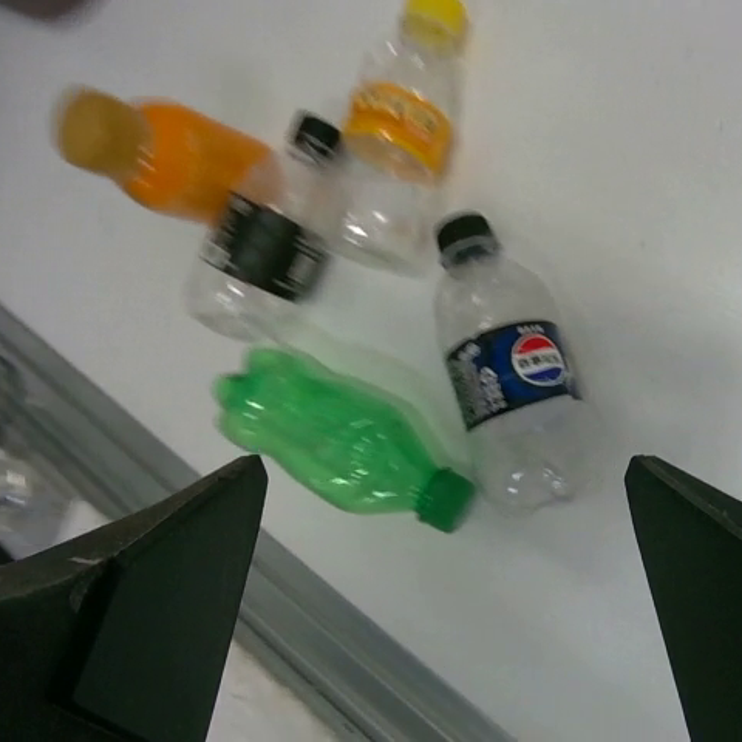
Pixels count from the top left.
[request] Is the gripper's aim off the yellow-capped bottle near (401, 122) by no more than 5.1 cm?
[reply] Yep.
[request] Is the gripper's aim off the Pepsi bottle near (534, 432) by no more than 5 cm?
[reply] Nope.
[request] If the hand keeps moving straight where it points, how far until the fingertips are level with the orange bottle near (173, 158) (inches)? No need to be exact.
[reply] In the pointing direction, the distance still to close between the jaws and the orange bottle near (173, 158) is 9 in.
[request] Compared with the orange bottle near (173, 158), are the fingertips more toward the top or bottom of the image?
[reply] The fingertips are closer to the bottom edge than the orange bottle near (173, 158).
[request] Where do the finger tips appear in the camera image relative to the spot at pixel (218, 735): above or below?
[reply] In the camera image, the finger tips are above the spot at pixel (218, 735).
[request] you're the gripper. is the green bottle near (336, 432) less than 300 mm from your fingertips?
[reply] Yep.
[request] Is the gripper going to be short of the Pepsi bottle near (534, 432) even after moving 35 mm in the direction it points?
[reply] Yep.
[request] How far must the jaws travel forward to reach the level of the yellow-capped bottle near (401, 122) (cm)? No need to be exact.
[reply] The approach-axis offset between the TCP and the yellow-capped bottle near (401, 122) is 21 cm.
